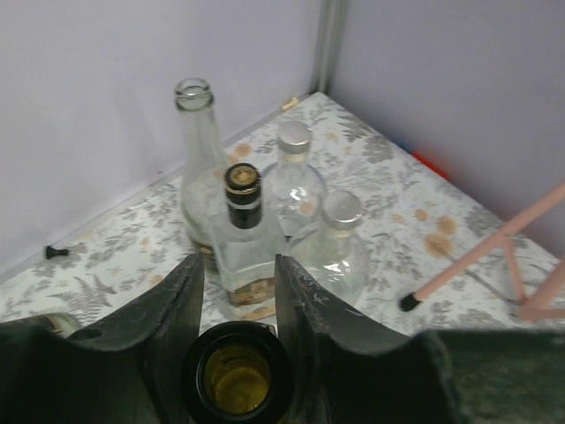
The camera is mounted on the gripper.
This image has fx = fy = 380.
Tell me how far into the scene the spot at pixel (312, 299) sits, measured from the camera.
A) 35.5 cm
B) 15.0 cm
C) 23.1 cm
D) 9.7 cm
D) 9.7 cm

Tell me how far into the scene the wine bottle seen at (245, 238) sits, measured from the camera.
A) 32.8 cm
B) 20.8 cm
A) 32.8 cm

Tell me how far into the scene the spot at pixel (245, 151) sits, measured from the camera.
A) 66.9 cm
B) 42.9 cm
A) 66.9 cm

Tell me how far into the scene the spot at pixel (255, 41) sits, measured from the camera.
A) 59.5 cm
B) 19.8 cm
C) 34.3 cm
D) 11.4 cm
A) 59.5 cm

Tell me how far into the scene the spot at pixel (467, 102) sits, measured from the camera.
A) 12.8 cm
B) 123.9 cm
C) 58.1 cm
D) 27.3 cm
C) 58.1 cm

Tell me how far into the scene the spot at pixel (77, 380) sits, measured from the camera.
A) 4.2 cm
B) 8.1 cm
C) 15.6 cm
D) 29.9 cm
A) 4.2 cm

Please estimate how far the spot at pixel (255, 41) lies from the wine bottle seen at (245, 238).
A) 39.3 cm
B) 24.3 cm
A) 39.3 cm

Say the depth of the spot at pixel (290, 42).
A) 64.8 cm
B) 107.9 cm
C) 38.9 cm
A) 64.8 cm

